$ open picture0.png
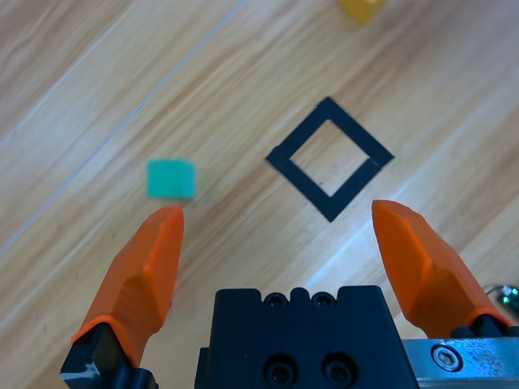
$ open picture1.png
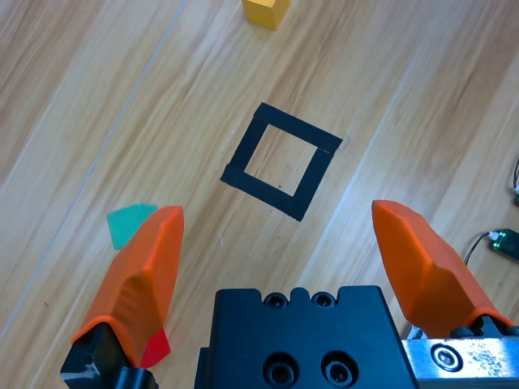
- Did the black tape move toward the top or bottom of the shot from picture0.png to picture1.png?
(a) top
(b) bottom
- (b) bottom
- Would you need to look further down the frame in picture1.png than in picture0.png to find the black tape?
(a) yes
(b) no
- (a) yes
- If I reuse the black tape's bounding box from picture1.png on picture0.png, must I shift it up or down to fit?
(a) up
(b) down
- (a) up
